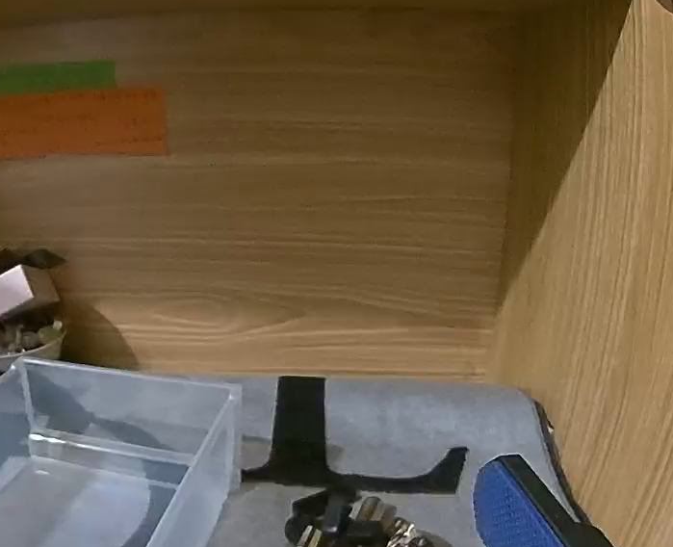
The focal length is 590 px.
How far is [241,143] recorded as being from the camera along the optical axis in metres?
0.522

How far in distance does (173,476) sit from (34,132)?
348 mm

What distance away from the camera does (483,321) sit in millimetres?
581

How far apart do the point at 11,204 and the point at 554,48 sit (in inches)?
20.16

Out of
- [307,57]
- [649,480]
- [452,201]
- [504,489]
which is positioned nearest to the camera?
[504,489]

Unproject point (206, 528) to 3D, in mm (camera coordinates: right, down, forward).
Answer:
(-72, 149, 319)

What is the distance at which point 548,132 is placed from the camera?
453 millimetres

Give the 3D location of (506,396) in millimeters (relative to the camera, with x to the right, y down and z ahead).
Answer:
(142, 98, 468)

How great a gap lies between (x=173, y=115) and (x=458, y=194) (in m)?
0.270

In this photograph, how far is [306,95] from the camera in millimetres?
514

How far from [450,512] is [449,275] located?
0.830ft

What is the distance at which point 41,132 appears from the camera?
0.501m

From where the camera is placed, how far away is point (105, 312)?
553 millimetres

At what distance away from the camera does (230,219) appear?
541 mm

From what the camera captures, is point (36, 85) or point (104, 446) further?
point (36, 85)

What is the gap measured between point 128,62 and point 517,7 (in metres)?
0.341

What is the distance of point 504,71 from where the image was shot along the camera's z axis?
51.5 cm

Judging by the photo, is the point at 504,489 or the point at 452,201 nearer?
the point at 504,489

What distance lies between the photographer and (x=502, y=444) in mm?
432

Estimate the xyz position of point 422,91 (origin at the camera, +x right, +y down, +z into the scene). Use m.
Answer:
(0.081, -0.162, 0.518)

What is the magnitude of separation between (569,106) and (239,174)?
0.293 m

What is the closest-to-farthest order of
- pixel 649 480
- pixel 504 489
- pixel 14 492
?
pixel 504 489 → pixel 649 480 → pixel 14 492

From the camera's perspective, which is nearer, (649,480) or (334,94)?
(649,480)
